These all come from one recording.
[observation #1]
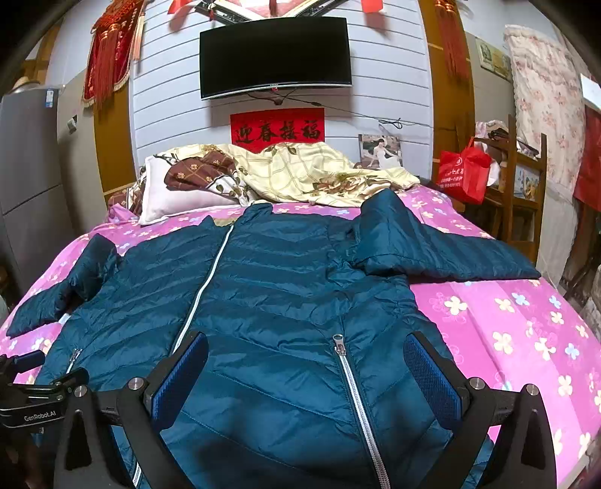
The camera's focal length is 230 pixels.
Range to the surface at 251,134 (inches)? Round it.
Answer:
41 inches
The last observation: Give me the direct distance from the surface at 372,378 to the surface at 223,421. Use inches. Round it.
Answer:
5 inches
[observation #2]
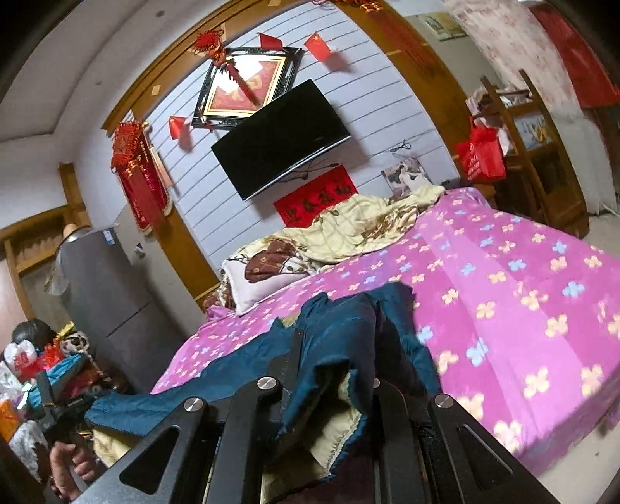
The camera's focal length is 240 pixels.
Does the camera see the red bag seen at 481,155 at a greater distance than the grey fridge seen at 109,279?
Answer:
No
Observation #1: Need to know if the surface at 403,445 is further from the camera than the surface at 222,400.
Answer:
No
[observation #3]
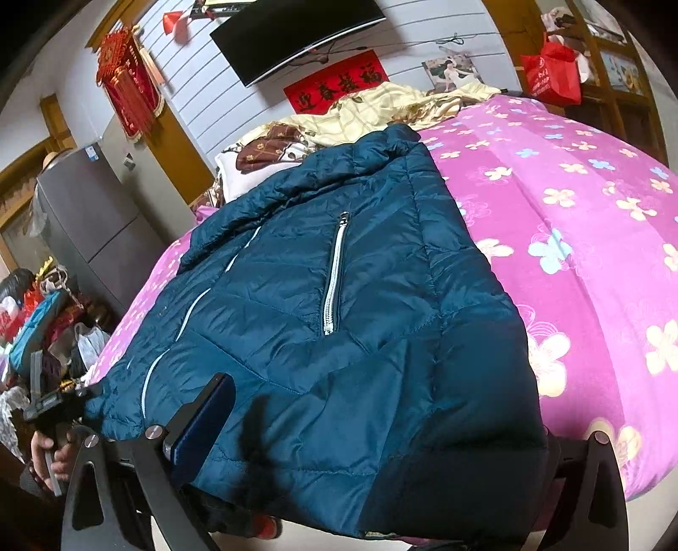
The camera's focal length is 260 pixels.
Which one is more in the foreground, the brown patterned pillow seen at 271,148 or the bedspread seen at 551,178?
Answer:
The bedspread
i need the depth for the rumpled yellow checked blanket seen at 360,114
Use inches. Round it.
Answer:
35 inches
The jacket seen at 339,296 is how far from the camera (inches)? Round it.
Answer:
7 inches
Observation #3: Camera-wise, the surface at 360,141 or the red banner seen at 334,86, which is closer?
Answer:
The surface at 360,141
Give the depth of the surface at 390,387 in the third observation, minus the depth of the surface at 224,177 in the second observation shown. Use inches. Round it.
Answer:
-51 inches
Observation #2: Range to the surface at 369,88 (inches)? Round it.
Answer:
43 inches
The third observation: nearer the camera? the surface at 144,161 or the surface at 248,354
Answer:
The surface at 248,354
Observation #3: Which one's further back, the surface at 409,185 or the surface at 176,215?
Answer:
The surface at 176,215
